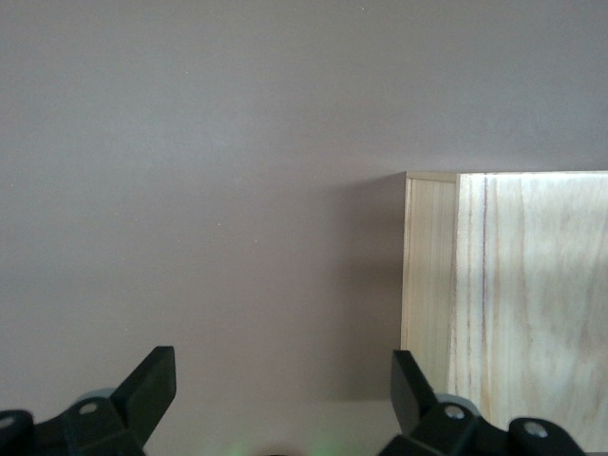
Input: In this picture, how far from the camera is the surface at <558, 156>? Tell me briefly.
Output: Approximately 598 millimeters.
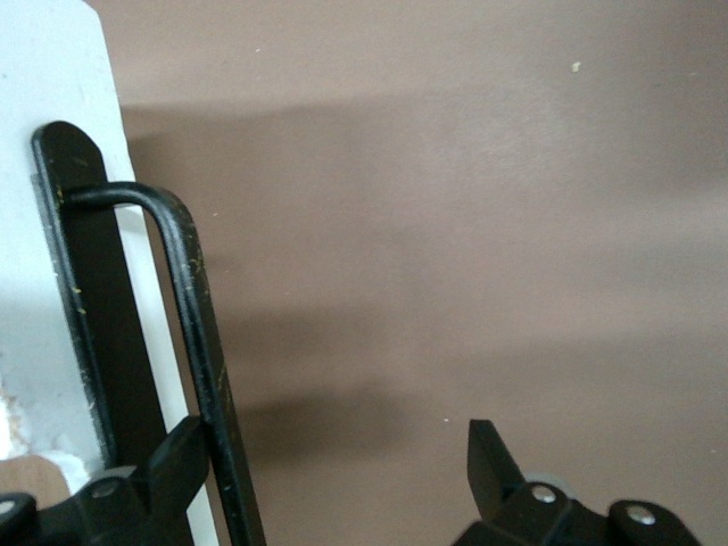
Input: In this picture, how far from the camera is the surface at <274, 92>? Tell me briefly.
Output: Approximately 278 millimeters.
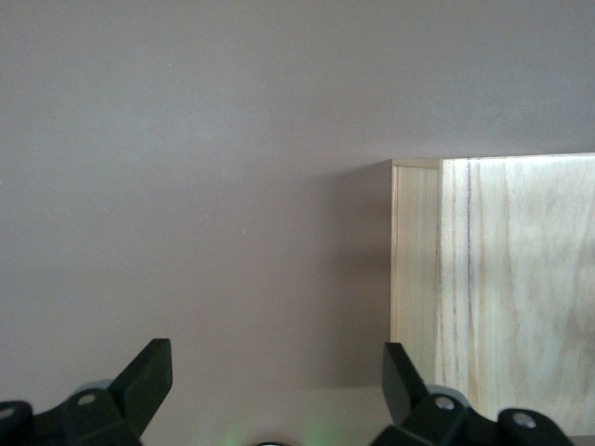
Input: In this picture, how far from the camera is the surface at <290, 97>? Tell me briefly.
Output: Approximately 567 millimeters.
